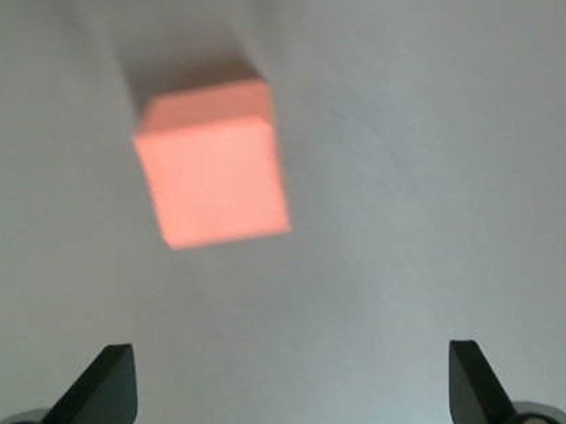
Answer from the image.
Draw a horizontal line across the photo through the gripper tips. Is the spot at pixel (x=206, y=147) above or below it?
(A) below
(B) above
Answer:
(B)
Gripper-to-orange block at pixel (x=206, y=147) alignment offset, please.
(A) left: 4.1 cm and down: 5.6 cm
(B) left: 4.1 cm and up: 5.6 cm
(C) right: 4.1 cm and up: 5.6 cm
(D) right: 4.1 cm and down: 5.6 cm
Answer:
(B)
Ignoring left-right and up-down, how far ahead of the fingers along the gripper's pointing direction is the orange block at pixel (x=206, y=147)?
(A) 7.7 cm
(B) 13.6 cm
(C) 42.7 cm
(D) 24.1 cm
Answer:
(A)
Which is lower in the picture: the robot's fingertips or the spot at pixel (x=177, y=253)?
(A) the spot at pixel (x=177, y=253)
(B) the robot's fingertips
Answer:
(B)
